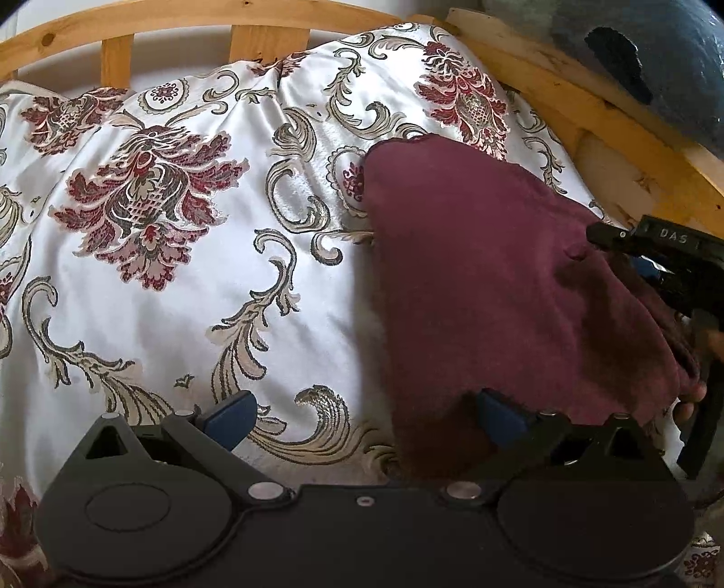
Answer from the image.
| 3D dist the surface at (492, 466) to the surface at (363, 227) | 24.0 cm |
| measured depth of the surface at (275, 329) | 21.1 cm |
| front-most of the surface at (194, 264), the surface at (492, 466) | The surface at (492, 466) |
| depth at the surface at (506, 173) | 28.3 cm |
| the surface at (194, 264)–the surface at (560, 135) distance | 49.7 cm |
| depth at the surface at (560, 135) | 39.1 cm |
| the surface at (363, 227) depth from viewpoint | 28.2 cm |
